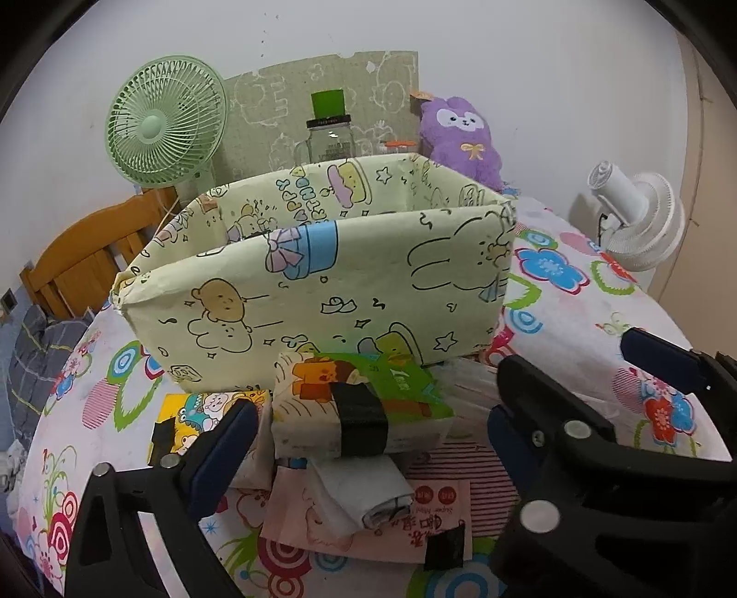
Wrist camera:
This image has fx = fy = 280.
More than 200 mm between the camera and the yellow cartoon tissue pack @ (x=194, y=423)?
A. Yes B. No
B.
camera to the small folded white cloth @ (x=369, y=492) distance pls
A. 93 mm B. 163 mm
A.
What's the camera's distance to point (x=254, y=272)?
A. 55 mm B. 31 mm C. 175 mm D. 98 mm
D.
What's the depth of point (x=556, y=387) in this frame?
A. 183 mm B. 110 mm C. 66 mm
C.
